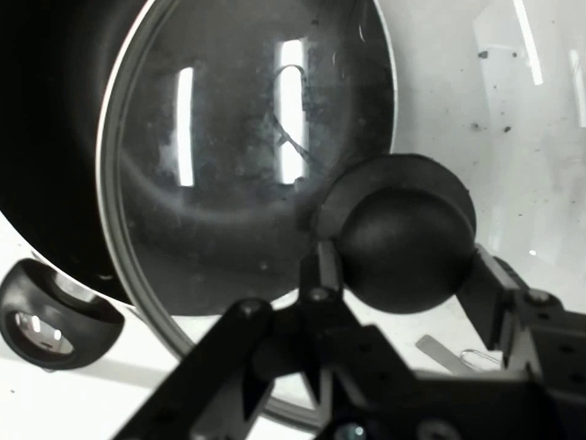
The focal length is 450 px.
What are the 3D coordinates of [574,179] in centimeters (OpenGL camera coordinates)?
(20.9, 3.0, -32.3)

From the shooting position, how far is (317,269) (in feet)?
0.474

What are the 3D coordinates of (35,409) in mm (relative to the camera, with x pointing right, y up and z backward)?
(-278, -205, -498)

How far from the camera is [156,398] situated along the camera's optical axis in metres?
0.088

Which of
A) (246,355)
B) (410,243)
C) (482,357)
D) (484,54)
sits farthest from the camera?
(482,357)

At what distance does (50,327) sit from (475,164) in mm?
336

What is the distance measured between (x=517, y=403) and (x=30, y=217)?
311 millimetres

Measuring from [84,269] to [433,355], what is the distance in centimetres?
29.4

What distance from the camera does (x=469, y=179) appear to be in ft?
1.096

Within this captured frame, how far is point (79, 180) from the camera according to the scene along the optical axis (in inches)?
13.57

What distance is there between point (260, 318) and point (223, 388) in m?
0.026

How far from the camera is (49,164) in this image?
330mm

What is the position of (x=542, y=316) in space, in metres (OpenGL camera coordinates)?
(0.065, -0.025, -0.114)

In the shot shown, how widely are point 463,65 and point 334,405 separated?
0.915 feet

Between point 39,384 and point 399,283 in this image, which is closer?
point 399,283

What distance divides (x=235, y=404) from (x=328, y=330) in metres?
0.026

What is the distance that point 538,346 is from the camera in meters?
0.095

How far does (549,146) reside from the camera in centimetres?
31.7

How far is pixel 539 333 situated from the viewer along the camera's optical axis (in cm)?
9.9

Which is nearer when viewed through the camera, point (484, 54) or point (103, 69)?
point (484, 54)

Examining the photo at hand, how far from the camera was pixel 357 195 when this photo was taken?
0.162 meters

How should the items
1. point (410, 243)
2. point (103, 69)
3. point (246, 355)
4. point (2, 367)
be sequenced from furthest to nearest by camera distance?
1. point (2, 367)
2. point (103, 69)
3. point (410, 243)
4. point (246, 355)
